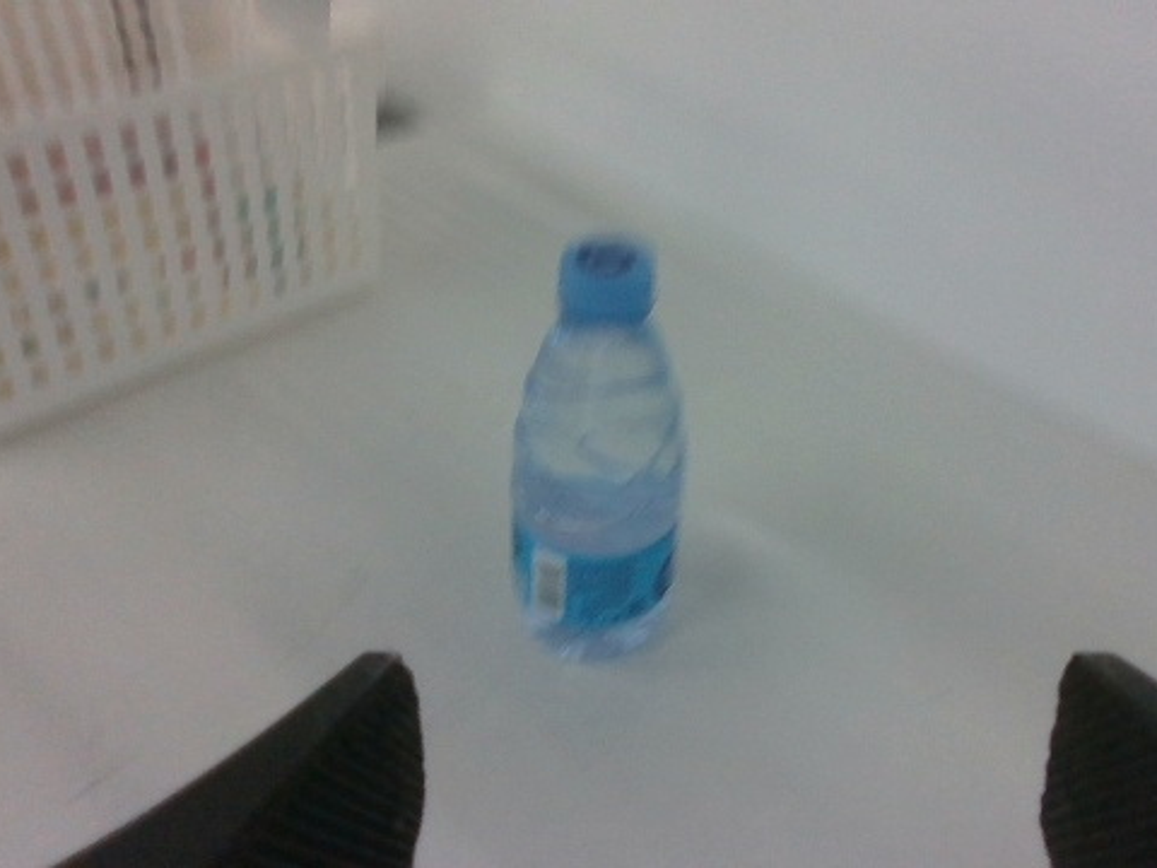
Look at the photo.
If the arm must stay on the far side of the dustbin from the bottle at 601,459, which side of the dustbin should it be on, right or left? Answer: left
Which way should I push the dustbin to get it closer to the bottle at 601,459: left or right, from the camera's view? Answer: right
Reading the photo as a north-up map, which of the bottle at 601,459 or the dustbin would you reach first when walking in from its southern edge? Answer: the bottle
